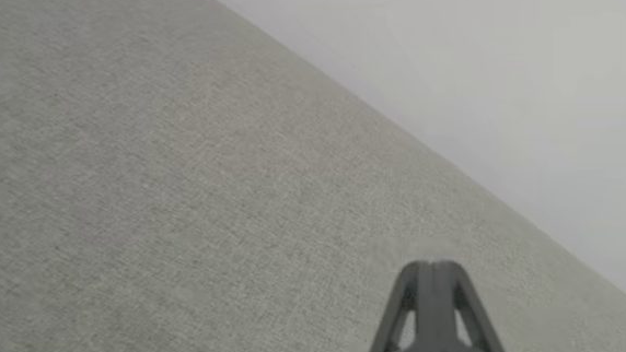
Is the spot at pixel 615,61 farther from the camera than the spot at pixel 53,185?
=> Yep.
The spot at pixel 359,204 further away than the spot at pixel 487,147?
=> Nope.
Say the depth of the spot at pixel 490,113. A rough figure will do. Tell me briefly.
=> Somewhere near 621 millimetres.
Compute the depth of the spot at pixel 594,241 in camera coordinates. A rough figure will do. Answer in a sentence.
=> I'd say 659 millimetres.
